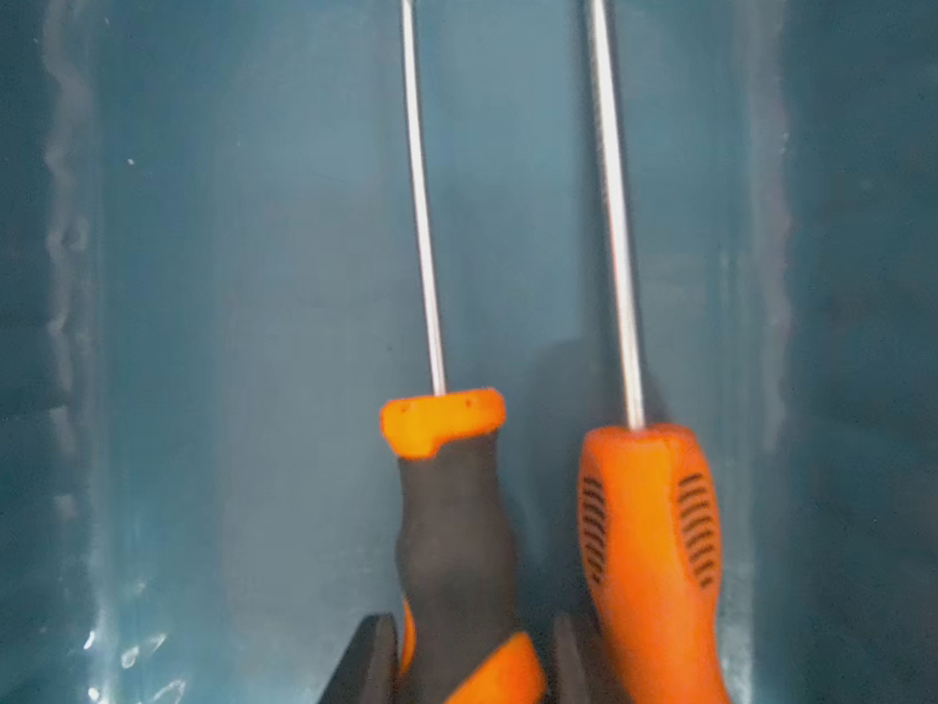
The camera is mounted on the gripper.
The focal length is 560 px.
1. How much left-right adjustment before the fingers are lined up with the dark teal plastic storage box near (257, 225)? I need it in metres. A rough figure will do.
left by 0.04
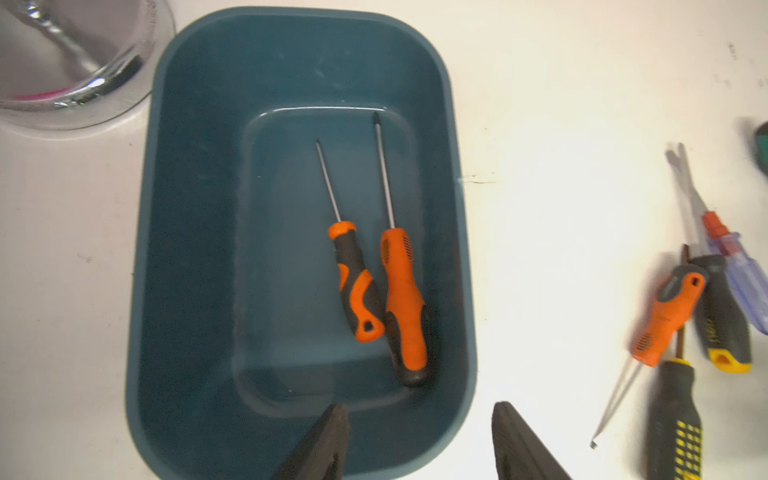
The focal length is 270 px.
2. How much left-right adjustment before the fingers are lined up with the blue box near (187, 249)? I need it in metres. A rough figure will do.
left by 0.13
